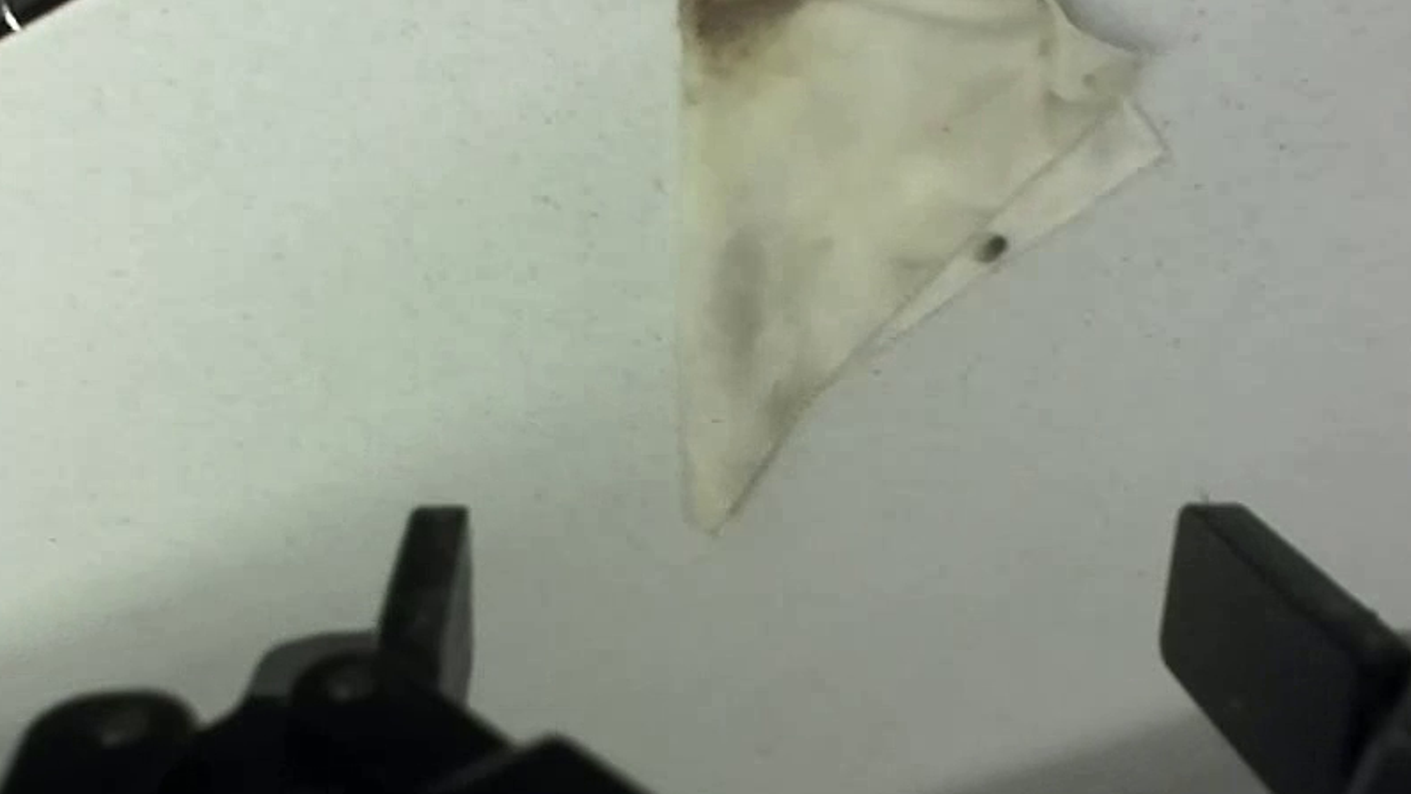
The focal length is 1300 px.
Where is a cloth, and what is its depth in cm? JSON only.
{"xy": [914, 125], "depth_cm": 56.0}
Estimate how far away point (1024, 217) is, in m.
0.580
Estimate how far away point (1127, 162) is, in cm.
56.6
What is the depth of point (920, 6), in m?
0.533
